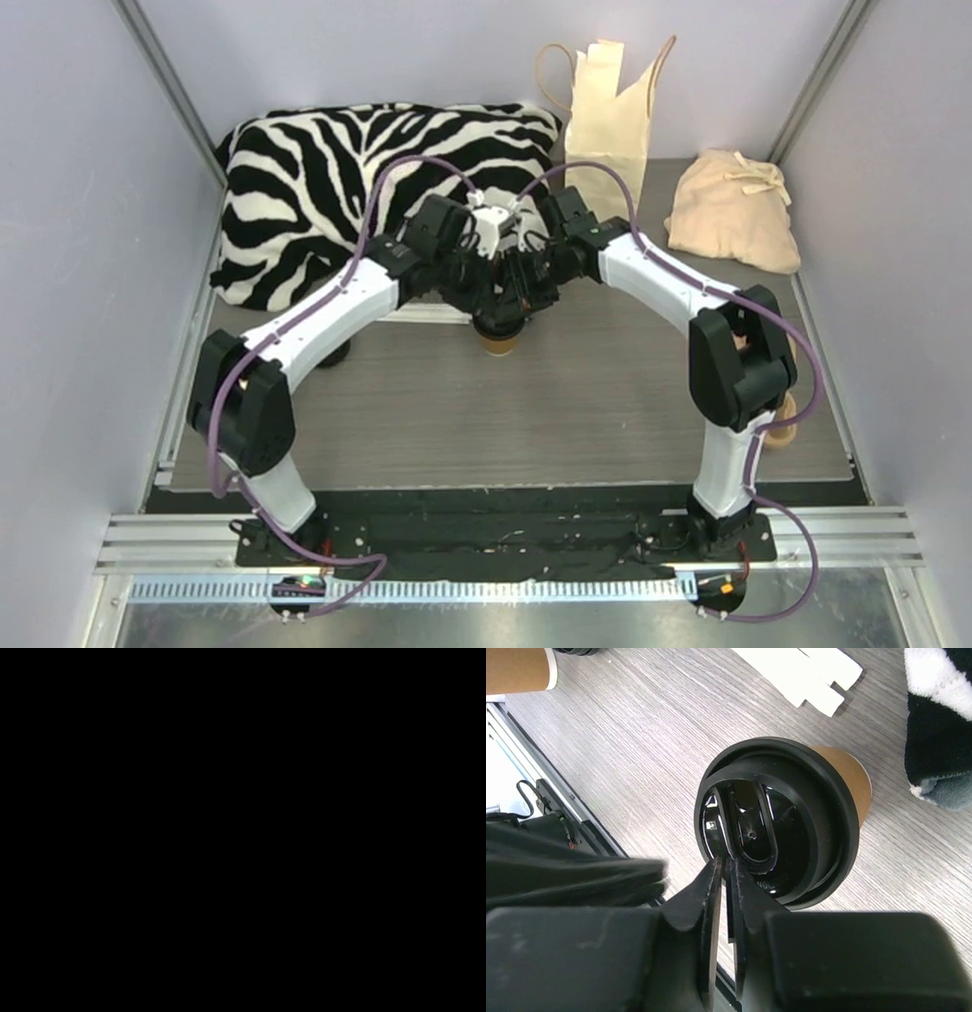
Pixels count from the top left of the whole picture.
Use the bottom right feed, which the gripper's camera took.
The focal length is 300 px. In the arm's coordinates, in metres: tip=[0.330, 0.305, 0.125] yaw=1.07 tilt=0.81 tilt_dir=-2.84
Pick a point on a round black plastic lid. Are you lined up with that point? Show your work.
Round black plastic lid: pixel (812, 838)
Going straight down, the gripper lands at: (724, 865)
Gap right in the image ≈ 0.043 m
Gap up in the image ≈ 0.025 m
Image right, in the arm's axes = (cos(yaw), sin(yaw)) = (cos(1.07), sin(1.07)) = (0.480, 0.877)
Image up, in the arm's axes = (-sin(yaw), cos(yaw)) = (-0.877, 0.480)
Move = gap right * image right + gap up * image up = 0.043 * (0.480, 0.877) + 0.025 * (-0.877, 0.480) = (-0.001, 0.050) m
Goal = tip + move = (0.330, 0.305) + (-0.001, 0.050) = (0.329, 0.355) m
Length of the move = sqrt((-0.001)^2 + 0.050^2) = 0.050 m
Lined up (within 0.02 m)? 0.050 >= 0.02, so no
